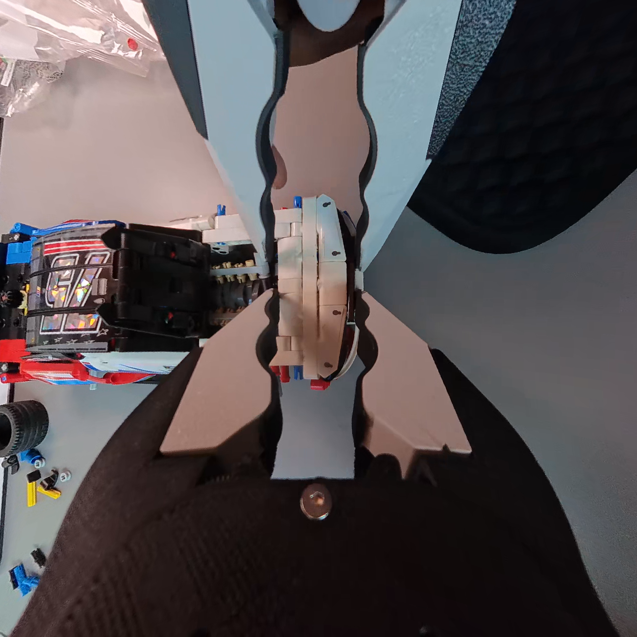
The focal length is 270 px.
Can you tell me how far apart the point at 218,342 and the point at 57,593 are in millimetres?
64

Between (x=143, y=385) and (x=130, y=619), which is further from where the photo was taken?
(x=143, y=385)

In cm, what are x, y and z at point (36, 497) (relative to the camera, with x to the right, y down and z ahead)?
(-24.9, 15.8, 23.6)

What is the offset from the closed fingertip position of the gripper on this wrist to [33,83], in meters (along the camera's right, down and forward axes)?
(-0.271, -0.209, 0.101)

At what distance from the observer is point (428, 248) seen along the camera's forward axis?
174mm

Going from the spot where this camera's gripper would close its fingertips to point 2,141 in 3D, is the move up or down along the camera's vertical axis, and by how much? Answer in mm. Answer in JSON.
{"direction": "up", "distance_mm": 175}

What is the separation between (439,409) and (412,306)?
111mm

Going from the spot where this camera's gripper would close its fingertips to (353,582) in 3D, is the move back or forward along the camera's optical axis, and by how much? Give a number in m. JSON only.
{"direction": "back", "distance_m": 0.112}

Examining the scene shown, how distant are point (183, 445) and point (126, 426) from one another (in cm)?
1.7

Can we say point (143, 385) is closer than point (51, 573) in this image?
No

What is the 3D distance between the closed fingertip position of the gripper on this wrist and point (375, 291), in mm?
48

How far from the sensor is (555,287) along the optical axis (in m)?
0.155

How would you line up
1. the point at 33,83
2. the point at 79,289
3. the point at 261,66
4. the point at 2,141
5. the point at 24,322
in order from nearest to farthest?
the point at 261,66 → the point at 79,289 → the point at 24,322 → the point at 33,83 → the point at 2,141

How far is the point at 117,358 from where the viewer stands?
0.522ft

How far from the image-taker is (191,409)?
0.072m

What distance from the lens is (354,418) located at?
0.533 ft

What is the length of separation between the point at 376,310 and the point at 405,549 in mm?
82

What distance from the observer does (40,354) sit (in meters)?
0.162

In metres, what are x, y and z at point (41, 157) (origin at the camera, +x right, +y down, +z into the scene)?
(-0.279, -0.162, 0.270)

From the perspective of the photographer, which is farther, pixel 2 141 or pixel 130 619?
pixel 2 141

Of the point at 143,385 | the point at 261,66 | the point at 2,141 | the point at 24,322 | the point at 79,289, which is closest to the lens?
the point at 261,66

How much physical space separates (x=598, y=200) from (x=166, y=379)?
0.221m

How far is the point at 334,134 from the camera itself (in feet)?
0.642

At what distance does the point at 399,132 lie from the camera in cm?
9.3

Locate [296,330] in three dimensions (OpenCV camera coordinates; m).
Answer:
(-0.012, 0.007, 0.145)

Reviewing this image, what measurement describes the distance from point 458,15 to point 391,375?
0.101 metres

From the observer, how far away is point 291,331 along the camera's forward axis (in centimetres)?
14.5
